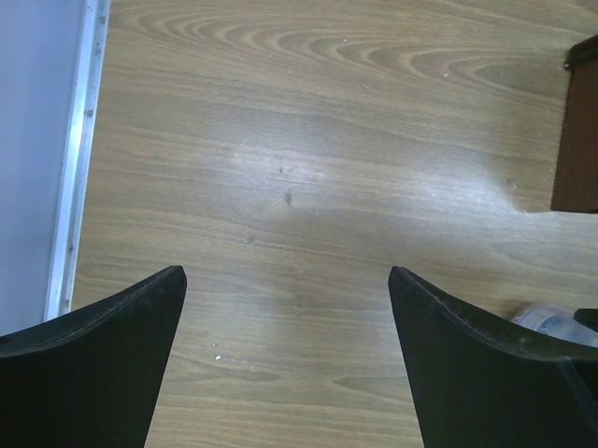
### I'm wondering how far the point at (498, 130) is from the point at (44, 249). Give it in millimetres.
412

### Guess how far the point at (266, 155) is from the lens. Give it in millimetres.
311

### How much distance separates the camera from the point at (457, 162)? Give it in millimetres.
314

